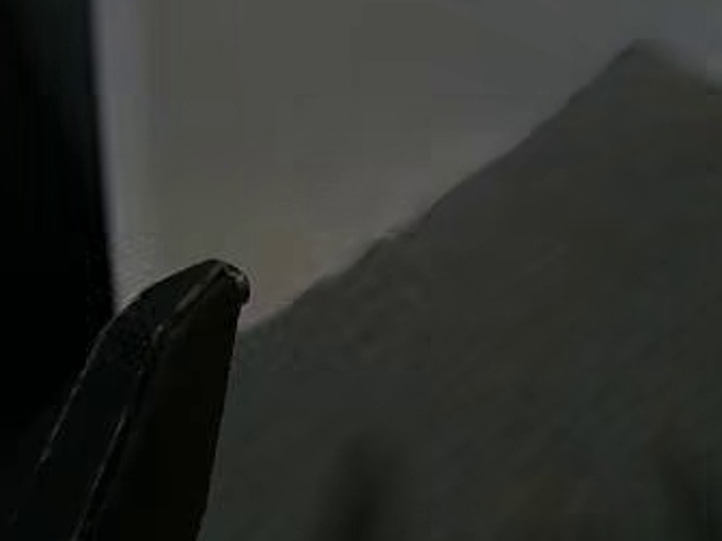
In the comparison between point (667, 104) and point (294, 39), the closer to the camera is point (294, 39).
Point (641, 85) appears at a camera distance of 39.3 cm.
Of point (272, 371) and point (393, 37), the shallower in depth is point (272, 371).
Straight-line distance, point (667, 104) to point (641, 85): 1.5 cm.
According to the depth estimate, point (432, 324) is 27.7 cm from the camera.
